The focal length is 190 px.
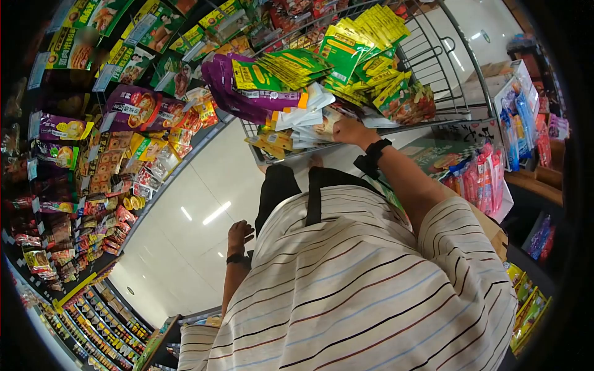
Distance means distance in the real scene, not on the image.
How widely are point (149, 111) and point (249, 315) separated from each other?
2.614 ft

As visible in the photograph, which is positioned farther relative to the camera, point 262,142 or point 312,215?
point 262,142

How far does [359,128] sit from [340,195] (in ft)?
0.615

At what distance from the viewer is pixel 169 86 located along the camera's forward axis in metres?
0.572

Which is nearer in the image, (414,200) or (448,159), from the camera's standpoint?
(414,200)

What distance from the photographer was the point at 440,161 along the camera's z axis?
64.2cm

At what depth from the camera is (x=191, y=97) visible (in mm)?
783

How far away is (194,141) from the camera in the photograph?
1.175 m

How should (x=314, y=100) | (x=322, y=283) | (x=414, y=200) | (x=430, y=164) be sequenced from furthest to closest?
(x=430, y=164) → (x=314, y=100) → (x=414, y=200) → (x=322, y=283)

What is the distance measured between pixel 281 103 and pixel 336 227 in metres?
0.432

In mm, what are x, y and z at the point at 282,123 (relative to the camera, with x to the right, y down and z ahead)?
(-14, -206, 629)

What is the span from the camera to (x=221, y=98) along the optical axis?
44.4cm

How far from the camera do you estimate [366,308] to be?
0.401ft

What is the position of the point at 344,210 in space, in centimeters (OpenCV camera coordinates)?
(10.5, 4.7, 33.1)

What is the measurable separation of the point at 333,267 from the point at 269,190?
2.253 feet

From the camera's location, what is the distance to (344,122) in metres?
0.462

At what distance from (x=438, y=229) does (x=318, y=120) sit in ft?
1.577

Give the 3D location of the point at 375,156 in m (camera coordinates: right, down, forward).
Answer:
(0.198, -0.060, 0.386)

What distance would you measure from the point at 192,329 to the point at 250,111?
1.882 feet

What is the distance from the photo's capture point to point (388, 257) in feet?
0.520

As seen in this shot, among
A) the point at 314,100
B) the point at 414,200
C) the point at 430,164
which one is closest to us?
the point at 414,200

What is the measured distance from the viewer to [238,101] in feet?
1.601

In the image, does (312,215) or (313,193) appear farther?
(313,193)
